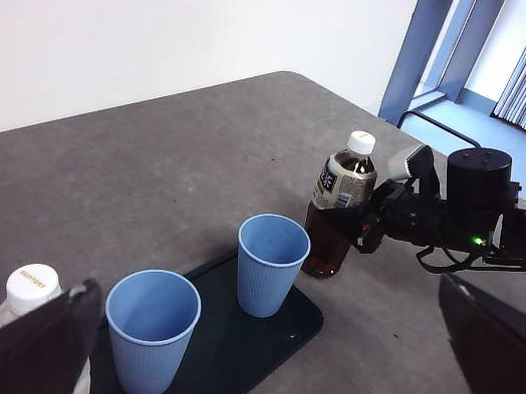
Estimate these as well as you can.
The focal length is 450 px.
Along the gripper's forward direction, how far do the fingertips have left to the white cap @ (33,284), in centimeters? 14.7 cm
Would you say the white cap @ (33,284) is left or right of the gripper? left
To point my fingers straight at the tray @ (236,349), up or down in my image? down
I need to know whether the bottle @ (345,184) is less than 75 cm from the hand's fingertips. (yes/no) yes
Looking at the image, how far left or right of the fingertips is the tray @ (236,349), in centimeters? left by 4.1 cm
